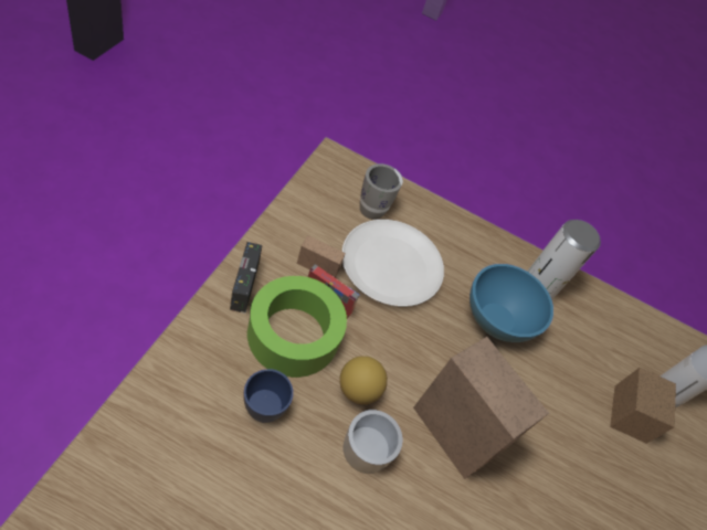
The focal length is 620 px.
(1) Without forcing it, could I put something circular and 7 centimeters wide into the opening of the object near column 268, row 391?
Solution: No
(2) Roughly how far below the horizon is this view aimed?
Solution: ~52°
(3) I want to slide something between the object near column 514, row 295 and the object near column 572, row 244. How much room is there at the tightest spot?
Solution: ~1 centimeter
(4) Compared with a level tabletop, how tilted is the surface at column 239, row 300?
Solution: ~90°
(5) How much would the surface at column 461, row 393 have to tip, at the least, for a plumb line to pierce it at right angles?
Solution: ~90°
